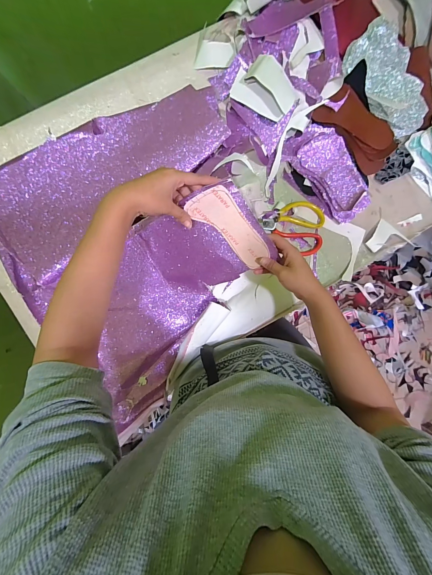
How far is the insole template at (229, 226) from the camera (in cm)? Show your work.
Endpoints: (198, 193), (259, 266)
Real span ≈ 15.8 cm
Span in the image = √((259 − 198)² + (266 − 193)²) = 95 px
Focal length ≈ 250 px
Distance from the camera = focal length × real span ÷ span in the image = 250 × 15.8 ÷ 95 = 41.6 cm
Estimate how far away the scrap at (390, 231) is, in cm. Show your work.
Endpoints: (380, 219), (414, 247)
Real span ≈ 9.7 cm
Span in the image = √((414 − 380)² + (247 − 219)²) = 44 px
Distance from the camera = focal length × real span ÷ span in the image = 250 × 9.7 ÷ 44 = 55.1 cm
